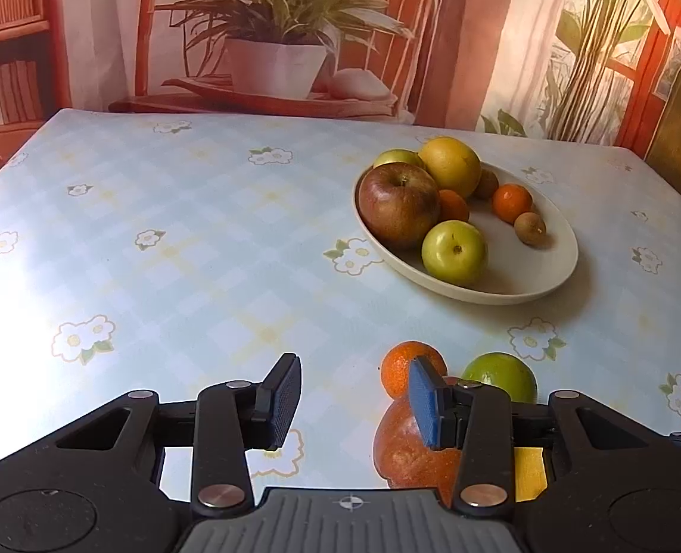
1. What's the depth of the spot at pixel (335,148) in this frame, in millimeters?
432 mm
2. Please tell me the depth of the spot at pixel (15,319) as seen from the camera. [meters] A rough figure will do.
0.23 m
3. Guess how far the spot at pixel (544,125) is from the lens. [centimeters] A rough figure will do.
63 cm
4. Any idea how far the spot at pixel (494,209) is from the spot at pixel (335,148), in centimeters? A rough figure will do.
17 cm
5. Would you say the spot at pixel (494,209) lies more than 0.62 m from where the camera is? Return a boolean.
false
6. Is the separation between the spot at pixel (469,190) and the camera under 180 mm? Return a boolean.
false
